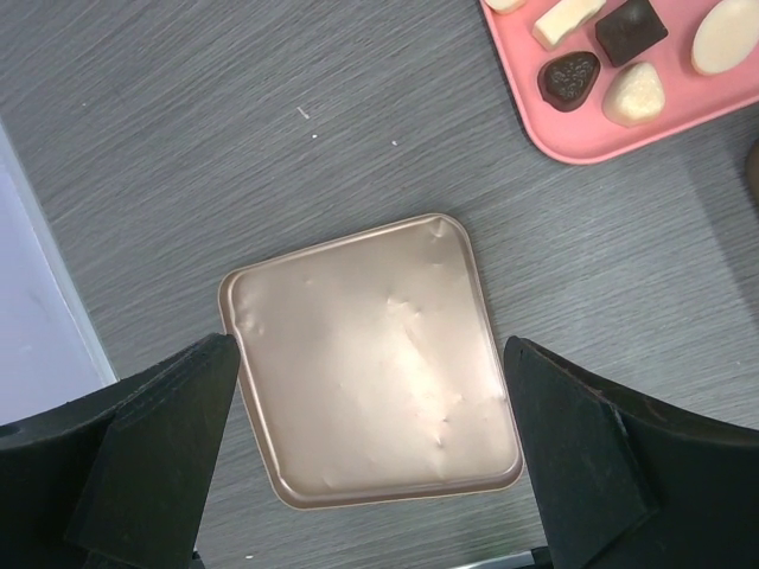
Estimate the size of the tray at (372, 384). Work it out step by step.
Physical size ≈ 18.8 cm
Edges: (336, 241), (401, 498)
Size in the image = sqrt((401 - 336)^2 + (498 - 241)^2) = 265 px
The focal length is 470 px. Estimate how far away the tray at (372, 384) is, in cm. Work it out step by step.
Depth = focal length * physical size / size in the image = 470 * 18.8 / 265 = 33.3 cm
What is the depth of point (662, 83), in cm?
25.1
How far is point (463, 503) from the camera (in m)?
0.322
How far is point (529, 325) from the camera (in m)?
0.293
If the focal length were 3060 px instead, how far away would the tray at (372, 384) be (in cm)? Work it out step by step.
Depth = focal length * physical size / size in the image = 3060 * 18.8 / 265 = 217.1 cm
